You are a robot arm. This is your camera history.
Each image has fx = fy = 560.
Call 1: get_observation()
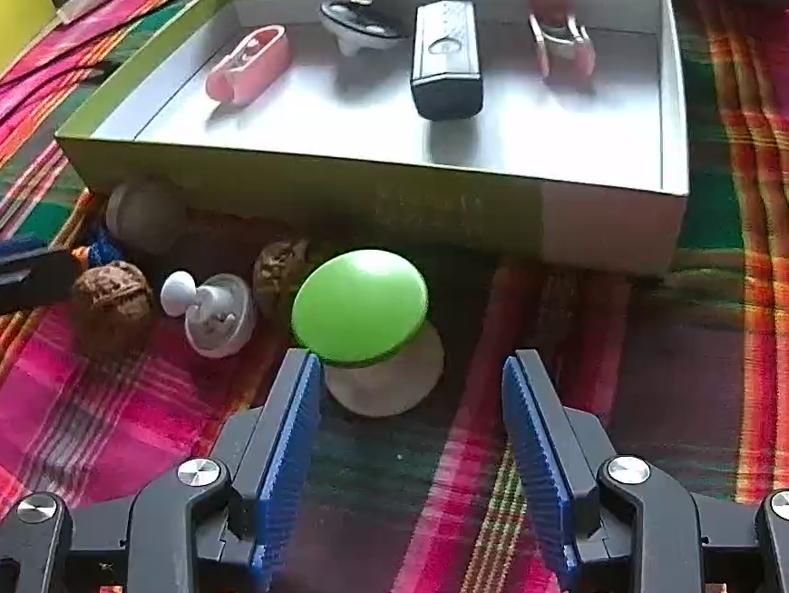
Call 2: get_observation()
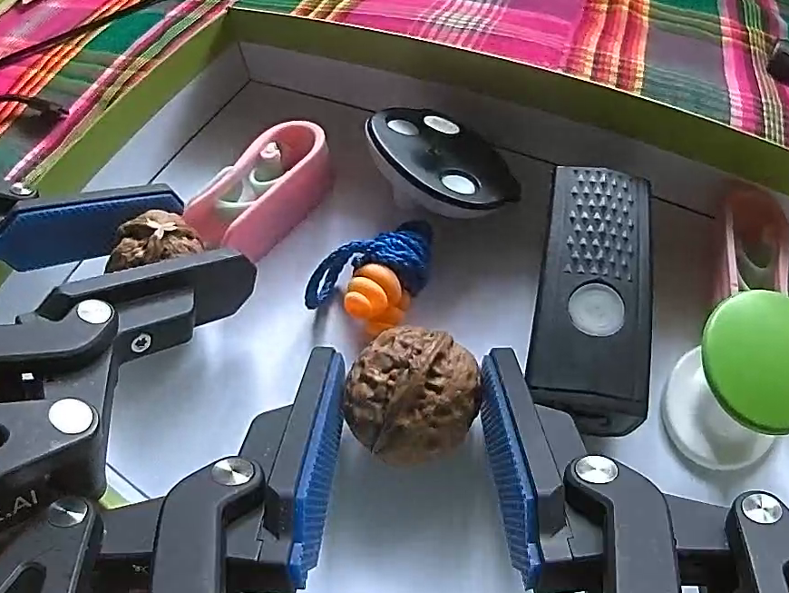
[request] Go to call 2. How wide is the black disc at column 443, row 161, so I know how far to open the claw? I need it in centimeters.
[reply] Close to 4.3 cm.
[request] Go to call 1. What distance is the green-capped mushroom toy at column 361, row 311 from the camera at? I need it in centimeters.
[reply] It's about 13.0 cm away.
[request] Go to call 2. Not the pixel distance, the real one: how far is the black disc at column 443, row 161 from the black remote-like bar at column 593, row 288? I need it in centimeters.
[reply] Looks like 5.3 cm.
